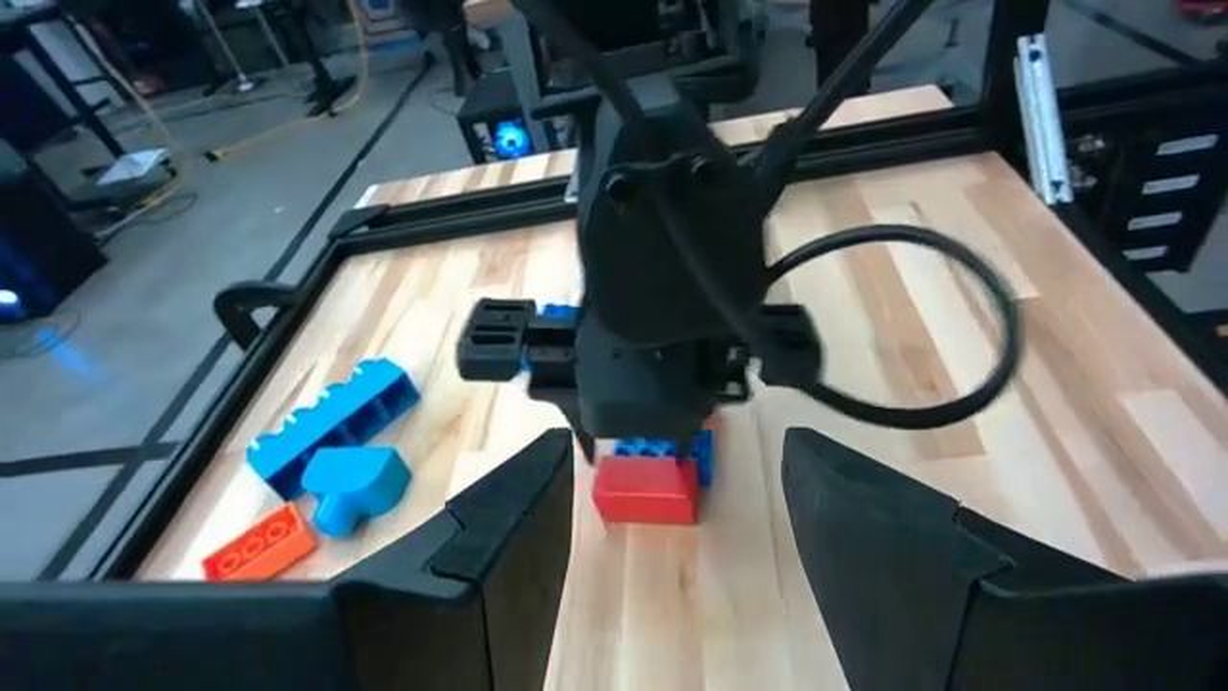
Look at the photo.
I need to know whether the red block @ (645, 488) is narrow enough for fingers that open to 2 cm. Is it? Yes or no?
no
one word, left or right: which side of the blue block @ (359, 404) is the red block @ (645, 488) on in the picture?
right
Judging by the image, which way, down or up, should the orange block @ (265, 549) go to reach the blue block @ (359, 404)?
up
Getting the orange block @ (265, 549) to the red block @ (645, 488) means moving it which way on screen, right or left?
right
